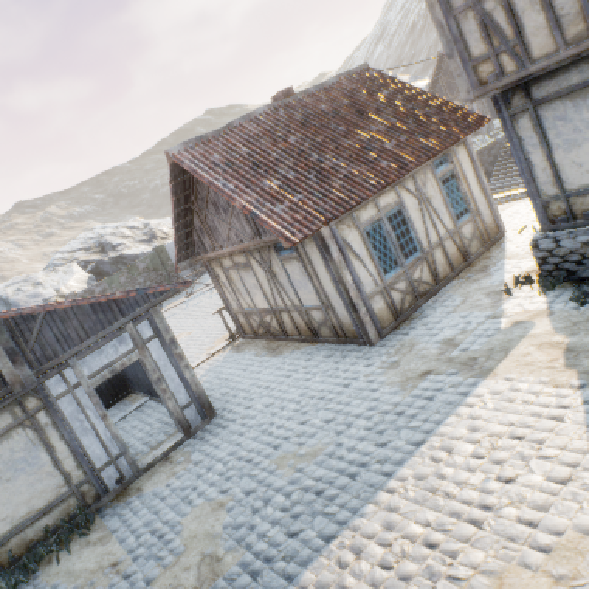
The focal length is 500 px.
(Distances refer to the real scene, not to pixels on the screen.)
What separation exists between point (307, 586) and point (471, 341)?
5.61 metres

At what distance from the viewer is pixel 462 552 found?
19.0 feet

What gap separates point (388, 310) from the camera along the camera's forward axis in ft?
38.9

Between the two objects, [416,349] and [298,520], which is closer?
[298,520]

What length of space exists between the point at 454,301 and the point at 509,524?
21.8ft

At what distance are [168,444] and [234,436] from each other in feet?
5.71

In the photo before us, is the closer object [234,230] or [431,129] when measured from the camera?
[234,230]

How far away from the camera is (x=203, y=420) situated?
11260 mm

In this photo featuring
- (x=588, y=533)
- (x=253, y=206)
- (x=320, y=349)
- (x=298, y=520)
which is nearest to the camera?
(x=588, y=533)

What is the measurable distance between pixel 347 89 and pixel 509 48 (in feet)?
22.2

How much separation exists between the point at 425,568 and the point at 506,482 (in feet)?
4.91

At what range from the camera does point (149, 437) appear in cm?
1199

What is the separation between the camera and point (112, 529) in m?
8.87

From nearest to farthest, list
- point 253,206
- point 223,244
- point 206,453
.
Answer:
1. point 206,453
2. point 253,206
3. point 223,244

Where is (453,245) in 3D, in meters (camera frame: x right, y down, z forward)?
(3.91, -1.25, 13.37)

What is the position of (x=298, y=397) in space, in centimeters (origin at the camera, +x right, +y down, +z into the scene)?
(1, 219, 1074)

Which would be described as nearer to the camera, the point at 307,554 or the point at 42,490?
the point at 307,554

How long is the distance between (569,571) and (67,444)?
27.3 feet

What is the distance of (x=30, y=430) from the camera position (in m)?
9.06

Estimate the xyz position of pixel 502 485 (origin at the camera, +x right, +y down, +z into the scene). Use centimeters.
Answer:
(243, 229, 644)

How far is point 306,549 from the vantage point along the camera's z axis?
262 inches

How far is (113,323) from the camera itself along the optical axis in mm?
10106

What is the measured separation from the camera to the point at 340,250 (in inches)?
436
